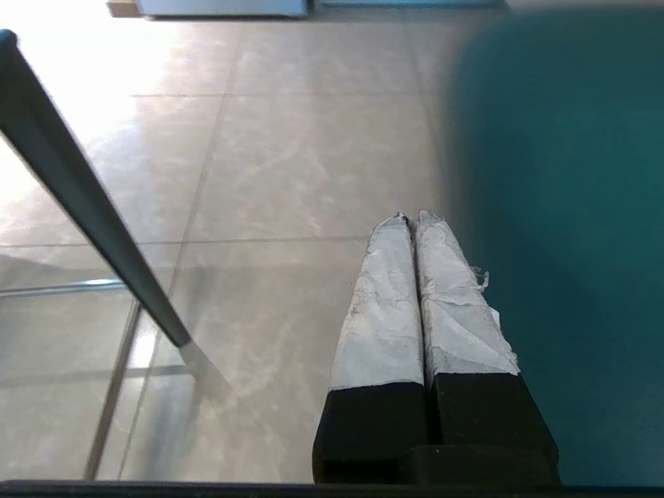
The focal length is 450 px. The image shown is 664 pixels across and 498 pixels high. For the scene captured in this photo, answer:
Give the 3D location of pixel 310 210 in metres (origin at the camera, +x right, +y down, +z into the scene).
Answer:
(-0.048, -0.091, 1.079)

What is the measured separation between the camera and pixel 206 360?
83.8 cm

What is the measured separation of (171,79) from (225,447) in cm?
118.3

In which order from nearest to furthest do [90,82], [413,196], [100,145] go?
[413,196] < [100,145] < [90,82]

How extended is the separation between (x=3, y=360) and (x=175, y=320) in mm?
337

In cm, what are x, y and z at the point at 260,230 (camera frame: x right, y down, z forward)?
(-16.1, -4.1, 104.5)

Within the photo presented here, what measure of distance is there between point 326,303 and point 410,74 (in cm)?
92.5

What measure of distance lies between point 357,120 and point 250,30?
681 millimetres

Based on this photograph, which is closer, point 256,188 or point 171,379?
point 171,379

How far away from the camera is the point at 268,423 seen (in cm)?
75.5

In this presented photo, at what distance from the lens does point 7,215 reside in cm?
110.3

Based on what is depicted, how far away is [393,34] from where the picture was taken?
164.4 cm

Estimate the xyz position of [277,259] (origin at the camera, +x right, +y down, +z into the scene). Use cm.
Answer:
(-11.5, 2.4, 98.7)

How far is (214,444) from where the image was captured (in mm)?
737

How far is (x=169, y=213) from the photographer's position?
1.09 m

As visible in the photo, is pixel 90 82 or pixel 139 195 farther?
pixel 90 82

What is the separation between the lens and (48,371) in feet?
2.74

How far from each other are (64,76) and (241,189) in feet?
2.72

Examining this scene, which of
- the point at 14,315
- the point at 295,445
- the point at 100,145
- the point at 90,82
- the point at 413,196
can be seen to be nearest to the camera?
the point at 295,445

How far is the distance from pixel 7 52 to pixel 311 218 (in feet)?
2.27

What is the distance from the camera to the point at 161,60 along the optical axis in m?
1.55

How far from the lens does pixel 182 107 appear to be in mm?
1382

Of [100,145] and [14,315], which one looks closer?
[14,315]
